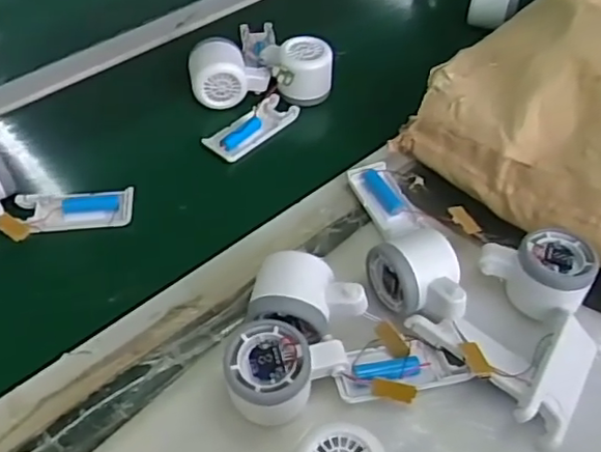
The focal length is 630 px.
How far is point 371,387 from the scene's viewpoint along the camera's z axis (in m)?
0.436

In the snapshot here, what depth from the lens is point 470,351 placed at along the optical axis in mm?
447

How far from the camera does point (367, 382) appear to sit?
0.438 m

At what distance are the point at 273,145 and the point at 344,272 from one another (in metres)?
0.178

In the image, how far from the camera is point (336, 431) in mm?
392

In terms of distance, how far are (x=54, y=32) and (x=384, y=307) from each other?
1.924 feet

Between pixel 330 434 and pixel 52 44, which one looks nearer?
pixel 330 434

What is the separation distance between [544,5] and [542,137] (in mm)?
206

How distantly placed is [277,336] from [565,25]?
416 millimetres

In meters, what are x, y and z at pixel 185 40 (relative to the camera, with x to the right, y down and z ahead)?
(-0.133, -0.215, 0.739)

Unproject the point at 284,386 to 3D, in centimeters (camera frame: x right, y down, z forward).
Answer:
(-1.0, 10.4, 41.0)

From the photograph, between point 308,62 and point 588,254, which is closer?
point 588,254

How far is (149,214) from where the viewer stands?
62.7cm

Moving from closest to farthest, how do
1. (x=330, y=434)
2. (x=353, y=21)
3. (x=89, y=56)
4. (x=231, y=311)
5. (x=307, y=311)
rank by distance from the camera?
(x=330, y=434) → (x=307, y=311) → (x=231, y=311) → (x=89, y=56) → (x=353, y=21)

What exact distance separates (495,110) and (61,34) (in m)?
0.560

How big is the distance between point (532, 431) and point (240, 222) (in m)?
0.331

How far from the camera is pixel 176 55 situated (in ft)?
2.389

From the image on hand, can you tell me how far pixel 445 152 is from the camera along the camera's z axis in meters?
0.575

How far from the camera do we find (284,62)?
65.8cm

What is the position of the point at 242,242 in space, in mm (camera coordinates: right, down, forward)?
(-50, 14, 551)

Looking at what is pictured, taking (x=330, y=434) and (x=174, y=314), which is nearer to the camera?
(x=330, y=434)

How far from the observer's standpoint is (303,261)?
46.5cm

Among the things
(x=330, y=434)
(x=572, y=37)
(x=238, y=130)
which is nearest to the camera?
(x=330, y=434)
